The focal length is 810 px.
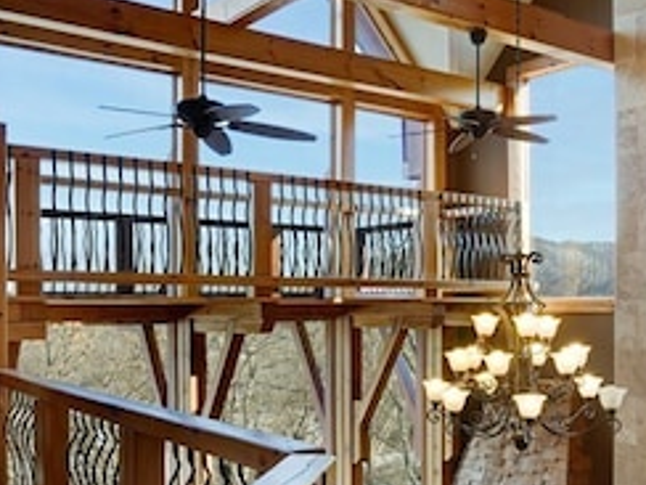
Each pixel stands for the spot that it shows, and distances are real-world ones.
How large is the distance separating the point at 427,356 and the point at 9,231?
4.42m

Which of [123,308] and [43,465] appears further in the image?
[123,308]

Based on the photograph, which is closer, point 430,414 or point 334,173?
point 430,414

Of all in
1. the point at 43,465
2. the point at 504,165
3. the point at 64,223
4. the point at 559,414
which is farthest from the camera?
the point at 504,165

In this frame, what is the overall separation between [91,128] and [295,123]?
206 cm

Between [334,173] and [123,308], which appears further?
[334,173]

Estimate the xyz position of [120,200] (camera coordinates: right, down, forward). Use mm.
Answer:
(-1450, -281, 6072)

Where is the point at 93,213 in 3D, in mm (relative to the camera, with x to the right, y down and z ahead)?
(-1624, -183, 6010)

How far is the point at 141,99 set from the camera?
7.55m

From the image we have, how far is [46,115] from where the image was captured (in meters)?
7.08

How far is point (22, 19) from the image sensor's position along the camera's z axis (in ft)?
22.6

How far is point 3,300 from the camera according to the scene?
4.47 metres

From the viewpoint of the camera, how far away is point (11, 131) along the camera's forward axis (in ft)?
22.7

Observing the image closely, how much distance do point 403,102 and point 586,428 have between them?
4036mm

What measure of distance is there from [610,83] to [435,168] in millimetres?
2217

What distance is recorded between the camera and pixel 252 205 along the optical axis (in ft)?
20.9

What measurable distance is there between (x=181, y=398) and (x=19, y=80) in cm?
294

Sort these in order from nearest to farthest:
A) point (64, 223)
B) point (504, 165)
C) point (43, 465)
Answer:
point (43, 465), point (64, 223), point (504, 165)

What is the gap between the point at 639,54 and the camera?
5.97 meters

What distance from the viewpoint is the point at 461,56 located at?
8.59 meters

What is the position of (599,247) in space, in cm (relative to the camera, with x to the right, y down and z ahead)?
(257, 6, 737)

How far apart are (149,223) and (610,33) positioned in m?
3.75

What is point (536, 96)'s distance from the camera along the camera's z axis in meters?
8.33
